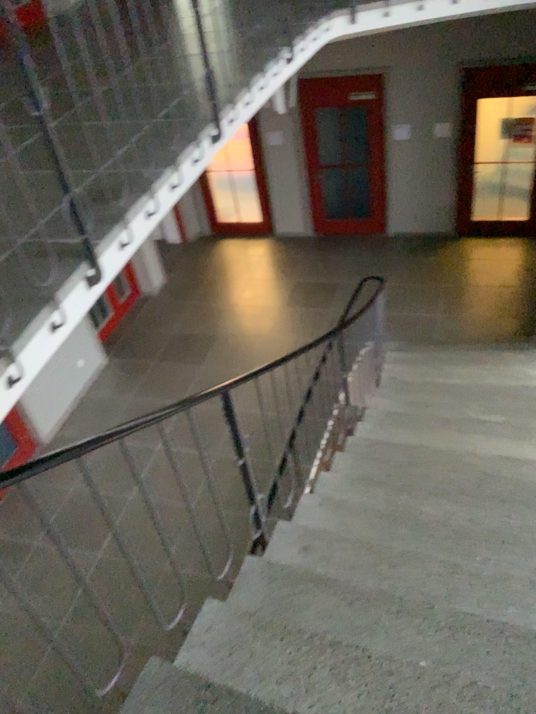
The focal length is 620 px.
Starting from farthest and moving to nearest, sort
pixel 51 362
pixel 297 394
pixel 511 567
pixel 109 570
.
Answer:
pixel 297 394 → pixel 511 567 → pixel 51 362 → pixel 109 570

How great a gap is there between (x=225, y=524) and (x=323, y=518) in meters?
0.73

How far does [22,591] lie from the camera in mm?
1333

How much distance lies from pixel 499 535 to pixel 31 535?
216 cm

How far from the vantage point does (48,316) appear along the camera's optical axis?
2.22 m

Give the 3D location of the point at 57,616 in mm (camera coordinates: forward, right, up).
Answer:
(1449, -489, -605)

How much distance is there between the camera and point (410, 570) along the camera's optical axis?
2.47 m

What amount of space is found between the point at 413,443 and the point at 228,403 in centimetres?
208

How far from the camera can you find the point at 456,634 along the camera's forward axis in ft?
6.90

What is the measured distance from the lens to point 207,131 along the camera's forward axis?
3522 millimetres

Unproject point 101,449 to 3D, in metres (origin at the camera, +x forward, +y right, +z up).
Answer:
(1.54, -0.41, -0.23)

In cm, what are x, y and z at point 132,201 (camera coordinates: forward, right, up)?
(279, -61, 70)

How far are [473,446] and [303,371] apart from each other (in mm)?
1600

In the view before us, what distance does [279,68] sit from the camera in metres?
4.35

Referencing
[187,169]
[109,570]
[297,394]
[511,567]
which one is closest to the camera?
[109,570]

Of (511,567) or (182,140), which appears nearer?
(511,567)

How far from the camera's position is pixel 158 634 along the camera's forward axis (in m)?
1.89

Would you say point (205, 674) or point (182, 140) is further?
point (182, 140)

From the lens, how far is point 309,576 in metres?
2.40

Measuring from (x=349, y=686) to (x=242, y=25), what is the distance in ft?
11.4

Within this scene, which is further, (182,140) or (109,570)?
(182,140)

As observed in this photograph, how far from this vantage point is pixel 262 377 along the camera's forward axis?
8.01 feet

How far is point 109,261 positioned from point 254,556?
1.33m
